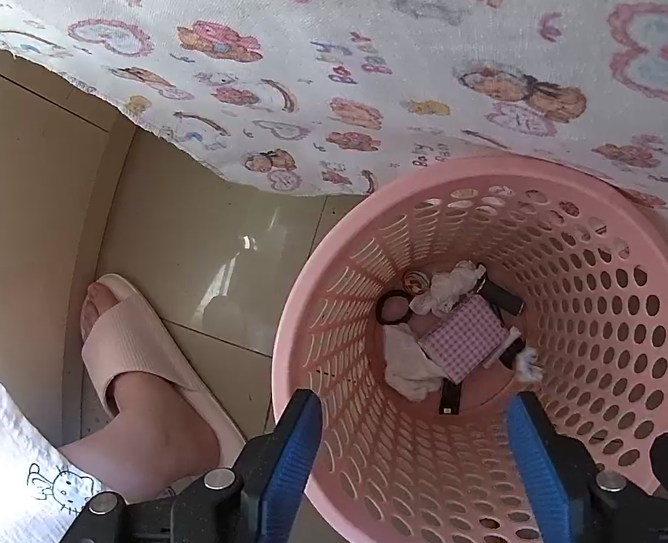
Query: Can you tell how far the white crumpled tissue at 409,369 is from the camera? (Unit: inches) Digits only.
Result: 15.5
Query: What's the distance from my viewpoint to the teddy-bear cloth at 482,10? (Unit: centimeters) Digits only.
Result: 6.9
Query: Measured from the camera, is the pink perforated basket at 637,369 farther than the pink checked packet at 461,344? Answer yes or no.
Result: no
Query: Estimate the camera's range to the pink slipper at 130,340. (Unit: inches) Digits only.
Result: 15.0
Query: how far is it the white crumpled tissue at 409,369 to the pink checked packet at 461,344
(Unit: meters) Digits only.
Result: 0.059
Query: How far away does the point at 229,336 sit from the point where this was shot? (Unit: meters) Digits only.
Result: 0.429
